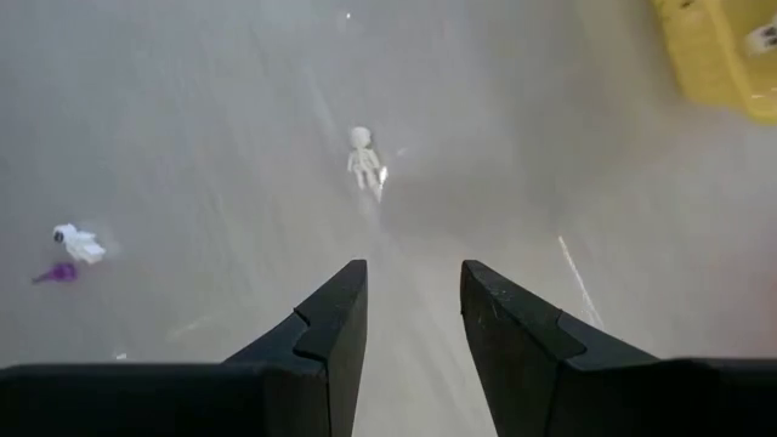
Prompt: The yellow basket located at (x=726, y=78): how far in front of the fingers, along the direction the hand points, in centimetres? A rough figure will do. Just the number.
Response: 6

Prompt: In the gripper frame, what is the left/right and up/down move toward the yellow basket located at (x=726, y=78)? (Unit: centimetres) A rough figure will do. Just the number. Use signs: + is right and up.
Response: (12, 5)

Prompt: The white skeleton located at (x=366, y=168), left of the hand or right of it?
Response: left

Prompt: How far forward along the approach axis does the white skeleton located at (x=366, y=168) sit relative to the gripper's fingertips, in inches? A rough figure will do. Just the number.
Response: 5

